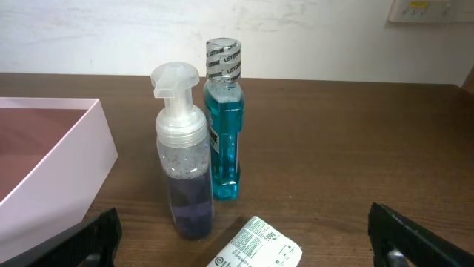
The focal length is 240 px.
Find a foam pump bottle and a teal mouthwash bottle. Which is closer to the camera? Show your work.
Foam pump bottle: at (181, 129), depth ≈ 18.2 cm
Teal mouthwash bottle: at (223, 90), depth ≈ 21.4 cm
Depths: 18.2 < 21.4
Closer: foam pump bottle
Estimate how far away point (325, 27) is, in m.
0.54
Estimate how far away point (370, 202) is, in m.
0.29
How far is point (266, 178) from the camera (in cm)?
32.0
